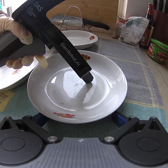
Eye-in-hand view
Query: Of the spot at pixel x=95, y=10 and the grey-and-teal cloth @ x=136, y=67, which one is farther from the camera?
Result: The spot at pixel x=95, y=10.
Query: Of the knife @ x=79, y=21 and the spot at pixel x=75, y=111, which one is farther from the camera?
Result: The knife @ x=79, y=21.
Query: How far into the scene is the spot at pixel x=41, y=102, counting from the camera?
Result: About 13.5 cm.
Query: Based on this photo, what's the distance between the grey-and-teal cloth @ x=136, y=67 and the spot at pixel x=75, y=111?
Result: About 22.1 cm.
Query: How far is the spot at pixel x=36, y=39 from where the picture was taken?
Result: About 12.7 cm.
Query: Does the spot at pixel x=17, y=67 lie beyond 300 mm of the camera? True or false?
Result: False.
